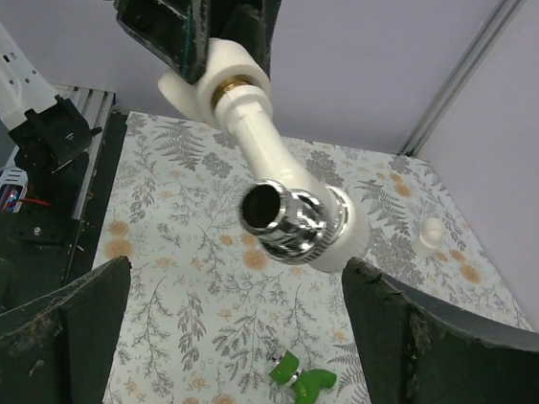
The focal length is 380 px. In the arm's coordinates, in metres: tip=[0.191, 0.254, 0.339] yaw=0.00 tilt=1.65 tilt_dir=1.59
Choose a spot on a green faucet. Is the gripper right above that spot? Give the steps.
Green faucet: at (303, 394)
Spot straight below the gripper: (235, 266)
Offset right in the picture ≈ 0.160 m
Offset up in the picture ≈ 0.063 m (as if seen from straight overhead; perspective puts the point's pixel below the landing spot)
Picture right, in the arm's axes = (cos(yaw), sin(yaw)) = (cos(0.00), sin(0.00)) = (1.000, 0.000)
Picture up, in the arm's axes = (-sin(yaw), cos(yaw)) = (0.000, 1.000)
Move = offset right × picture right + offset up × picture up = 0.160 × (1.000, 0.000) + 0.063 × (0.000, 1.000) = (0.160, 0.063) m
New position = tip + move = (0.191, 0.254) + (0.160, 0.063) = (0.351, 0.317) m
Distance to move = √(0.160² + 0.063²) = 0.172 m
Lined up (within 0.02 m)? 0.172 ≥ 0.02, so no
